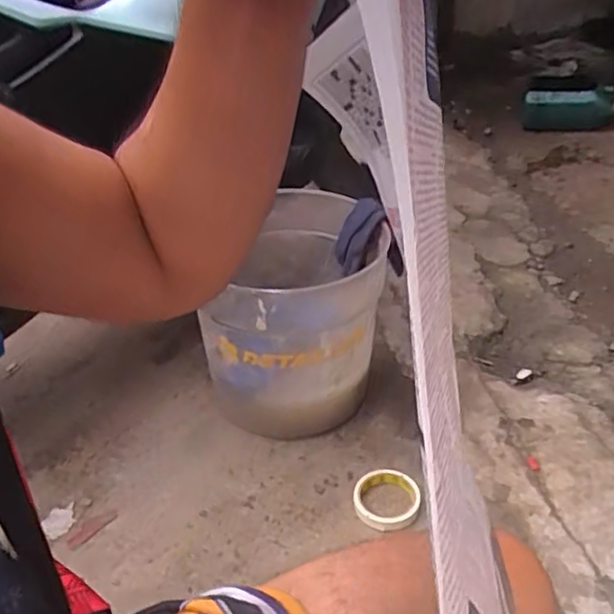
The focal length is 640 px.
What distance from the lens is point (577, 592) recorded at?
2.509 ft

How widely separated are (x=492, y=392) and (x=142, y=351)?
65.1 centimetres

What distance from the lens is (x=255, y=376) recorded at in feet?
3.053

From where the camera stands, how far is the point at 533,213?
1549mm

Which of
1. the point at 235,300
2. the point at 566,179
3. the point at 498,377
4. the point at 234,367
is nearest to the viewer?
the point at 235,300

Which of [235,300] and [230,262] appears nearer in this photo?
[230,262]

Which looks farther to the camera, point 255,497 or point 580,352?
point 580,352

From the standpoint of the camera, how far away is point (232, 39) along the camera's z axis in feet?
0.912

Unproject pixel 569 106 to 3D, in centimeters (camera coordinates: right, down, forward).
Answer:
(71.8, -54.8, 174.9)

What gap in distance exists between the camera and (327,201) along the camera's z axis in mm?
1033

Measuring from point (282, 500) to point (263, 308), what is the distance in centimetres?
29.0

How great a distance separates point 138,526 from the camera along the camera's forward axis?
904 mm

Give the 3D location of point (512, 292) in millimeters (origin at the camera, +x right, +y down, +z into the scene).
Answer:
(414, -28, 1287)

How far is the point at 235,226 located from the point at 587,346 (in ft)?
3.081

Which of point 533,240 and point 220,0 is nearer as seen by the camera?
point 220,0

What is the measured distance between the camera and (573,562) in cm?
79.5

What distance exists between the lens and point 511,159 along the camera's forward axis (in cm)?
176.8

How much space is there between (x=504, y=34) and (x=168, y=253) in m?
2.448

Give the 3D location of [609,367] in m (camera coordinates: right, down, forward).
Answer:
(0.516, 0.104, 1.090)

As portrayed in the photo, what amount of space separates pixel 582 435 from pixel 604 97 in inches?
42.79

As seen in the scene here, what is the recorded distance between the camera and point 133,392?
1126 millimetres

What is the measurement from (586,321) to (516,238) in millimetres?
302

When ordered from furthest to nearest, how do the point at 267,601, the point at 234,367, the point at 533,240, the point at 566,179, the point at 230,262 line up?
the point at 566,179, the point at 533,240, the point at 234,367, the point at 267,601, the point at 230,262
